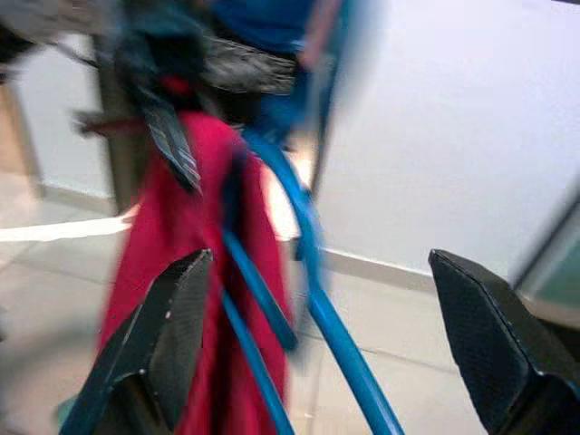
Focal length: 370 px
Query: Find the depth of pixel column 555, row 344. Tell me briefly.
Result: 71 mm.
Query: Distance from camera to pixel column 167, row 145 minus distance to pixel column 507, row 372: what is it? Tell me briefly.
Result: 73 mm more distance.
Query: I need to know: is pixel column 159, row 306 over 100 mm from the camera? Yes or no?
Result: No
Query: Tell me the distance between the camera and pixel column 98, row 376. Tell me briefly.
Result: Estimated at 69 mm.
